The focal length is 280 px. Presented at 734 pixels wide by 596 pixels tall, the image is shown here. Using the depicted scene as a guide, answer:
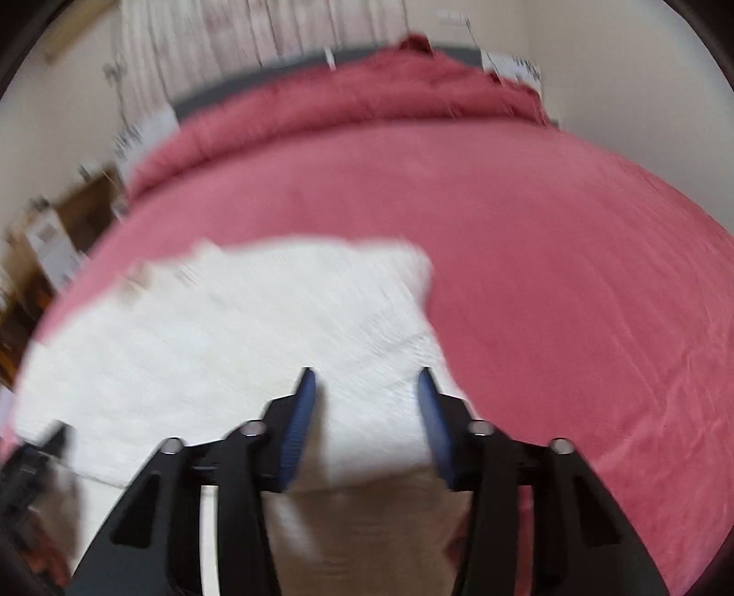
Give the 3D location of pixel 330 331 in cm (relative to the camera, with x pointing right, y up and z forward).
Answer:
(-2.1, -1.4, 16.1)

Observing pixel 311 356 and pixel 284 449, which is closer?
pixel 284 449

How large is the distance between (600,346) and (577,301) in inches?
1.77

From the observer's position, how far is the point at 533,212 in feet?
0.914

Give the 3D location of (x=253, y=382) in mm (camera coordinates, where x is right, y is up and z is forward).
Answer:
(-64, -42, 146)

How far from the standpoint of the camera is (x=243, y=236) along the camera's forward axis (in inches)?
12.78

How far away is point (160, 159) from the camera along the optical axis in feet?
2.277

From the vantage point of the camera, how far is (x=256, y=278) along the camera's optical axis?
0.216m

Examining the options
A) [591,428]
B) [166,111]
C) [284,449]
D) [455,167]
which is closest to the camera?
[284,449]

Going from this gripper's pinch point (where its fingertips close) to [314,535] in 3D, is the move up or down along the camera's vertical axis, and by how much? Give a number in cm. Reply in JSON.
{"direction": "down", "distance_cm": 6.2}

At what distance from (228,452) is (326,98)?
103.7 centimetres

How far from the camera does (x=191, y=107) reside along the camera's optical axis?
1080 millimetres

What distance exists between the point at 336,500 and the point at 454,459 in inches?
2.52

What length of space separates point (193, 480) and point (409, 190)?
373 mm

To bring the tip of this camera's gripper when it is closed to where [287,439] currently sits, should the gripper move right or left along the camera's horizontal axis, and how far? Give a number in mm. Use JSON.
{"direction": "left", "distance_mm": 25}

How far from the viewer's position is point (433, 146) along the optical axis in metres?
0.520

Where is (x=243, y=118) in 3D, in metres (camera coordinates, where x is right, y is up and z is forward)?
(-0.414, 0.631, 0.729)

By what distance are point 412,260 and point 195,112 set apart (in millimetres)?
1737

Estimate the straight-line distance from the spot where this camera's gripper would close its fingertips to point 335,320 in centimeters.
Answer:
5.1

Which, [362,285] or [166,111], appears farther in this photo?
[166,111]

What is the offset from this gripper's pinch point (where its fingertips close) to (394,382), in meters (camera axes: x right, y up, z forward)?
(0.012, 0.001, 0.003)

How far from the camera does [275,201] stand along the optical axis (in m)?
0.395

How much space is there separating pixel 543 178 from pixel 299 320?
0.438 meters

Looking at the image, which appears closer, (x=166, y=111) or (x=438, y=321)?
(x=438, y=321)

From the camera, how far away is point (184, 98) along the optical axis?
3.401 feet

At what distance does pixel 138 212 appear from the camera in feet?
2.061

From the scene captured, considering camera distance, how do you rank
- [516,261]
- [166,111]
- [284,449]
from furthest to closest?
[166,111]
[516,261]
[284,449]
